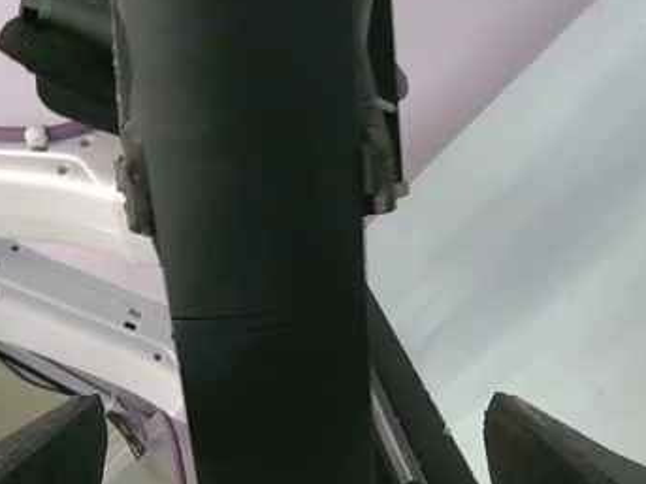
- Distance of the spot at pixel x=91, y=93 from the lens?
- It's roughly 28.2 centimeters from the lens.
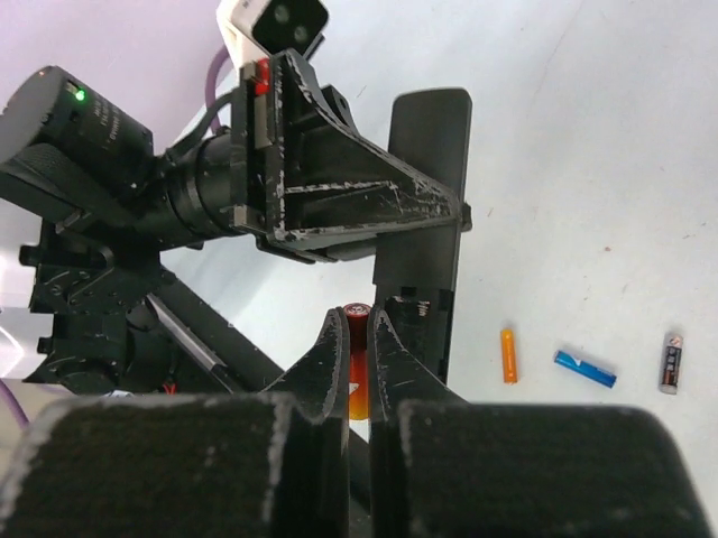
- Distance of the spot at pixel x=394, y=298 from the lens?
- It's roughly 19.7 centimeters from the lens.
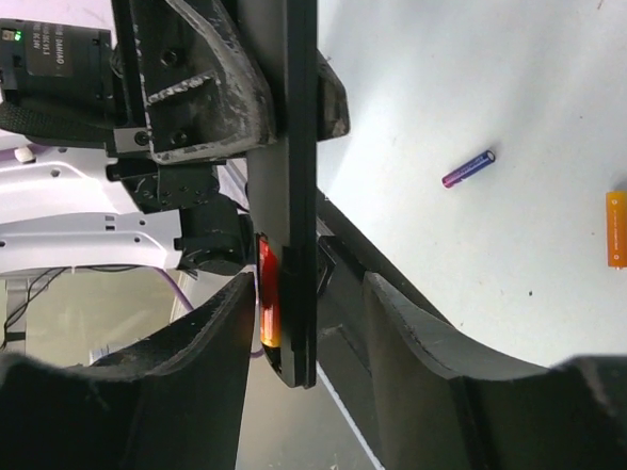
- Distance of the spot at pixel x=478, y=158 from the lens?
- It's roughly 30.6 centimeters from the lens.
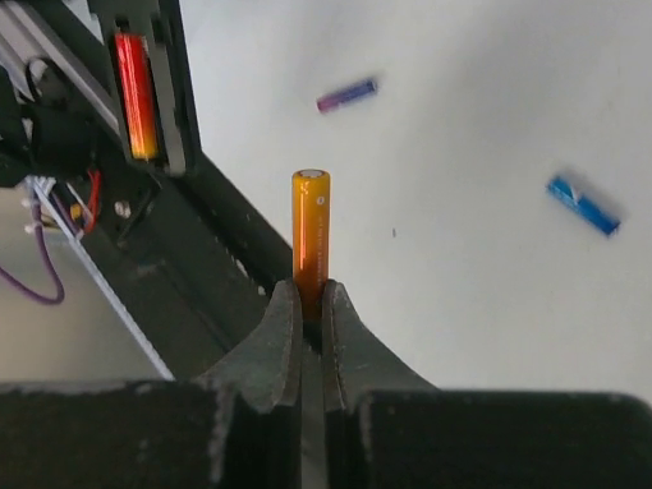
- Distance of the spot at pixel x=22, y=203 from the lens?
- It's roughly 51.0 centimeters from the lens.
